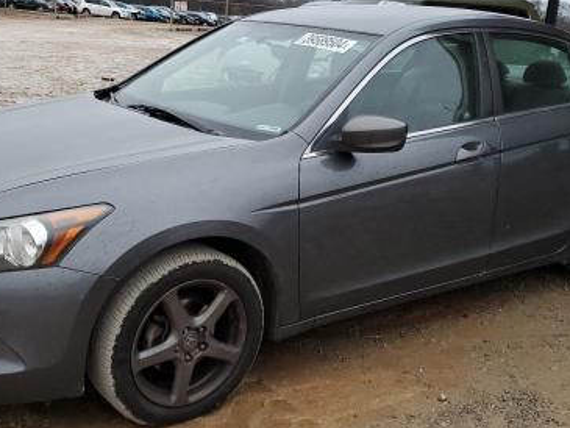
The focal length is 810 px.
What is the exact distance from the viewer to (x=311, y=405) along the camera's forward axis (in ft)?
11.2

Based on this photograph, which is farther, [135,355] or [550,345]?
[550,345]

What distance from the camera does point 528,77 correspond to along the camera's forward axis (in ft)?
14.5

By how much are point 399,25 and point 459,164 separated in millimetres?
735

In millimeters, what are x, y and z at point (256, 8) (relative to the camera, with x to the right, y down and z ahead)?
(-1689, -12322, 48759)

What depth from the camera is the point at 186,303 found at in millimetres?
3142

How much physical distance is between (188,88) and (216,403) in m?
1.68

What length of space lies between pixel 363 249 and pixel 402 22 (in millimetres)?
1186

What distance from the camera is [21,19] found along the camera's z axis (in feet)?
127

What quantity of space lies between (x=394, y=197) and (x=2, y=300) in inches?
68.4

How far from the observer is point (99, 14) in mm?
59730

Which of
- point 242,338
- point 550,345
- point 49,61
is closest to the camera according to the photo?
point 242,338

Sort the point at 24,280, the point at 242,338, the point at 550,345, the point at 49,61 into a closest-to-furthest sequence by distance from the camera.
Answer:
the point at 24,280, the point at 242,338, the point at 550,345, the point at 49,61

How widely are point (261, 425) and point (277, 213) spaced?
846mm

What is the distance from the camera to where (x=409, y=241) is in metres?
3.74

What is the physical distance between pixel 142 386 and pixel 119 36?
94.0 feet

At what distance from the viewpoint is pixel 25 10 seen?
5338 centimetres

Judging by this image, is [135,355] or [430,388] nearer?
[135,355]

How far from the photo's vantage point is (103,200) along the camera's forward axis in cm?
290

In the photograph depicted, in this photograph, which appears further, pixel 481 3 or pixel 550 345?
pixel 481 3

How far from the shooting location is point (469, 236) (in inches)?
158

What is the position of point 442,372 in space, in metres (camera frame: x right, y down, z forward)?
(0.73, 0.74, 3.79)

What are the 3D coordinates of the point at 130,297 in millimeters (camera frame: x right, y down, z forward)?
(-555, 300, 2908)
